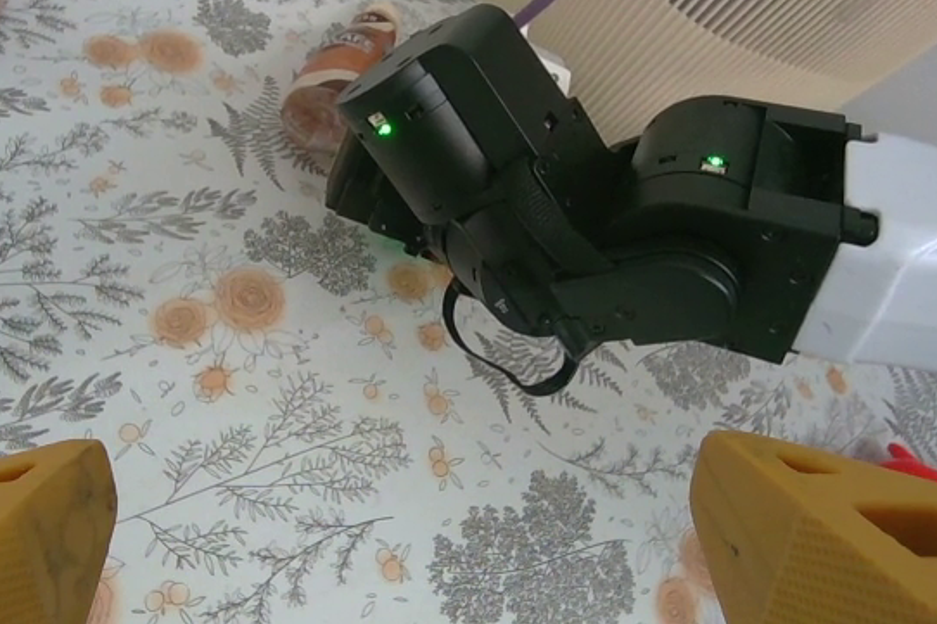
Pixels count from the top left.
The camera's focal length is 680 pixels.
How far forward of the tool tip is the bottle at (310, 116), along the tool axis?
Roughly 35.9 cm.

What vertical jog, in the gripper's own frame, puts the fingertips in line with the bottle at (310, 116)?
Down 6.0 cm.

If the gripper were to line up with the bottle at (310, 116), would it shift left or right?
Left.

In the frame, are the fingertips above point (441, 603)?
Yes.

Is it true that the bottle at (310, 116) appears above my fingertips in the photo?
Yes.

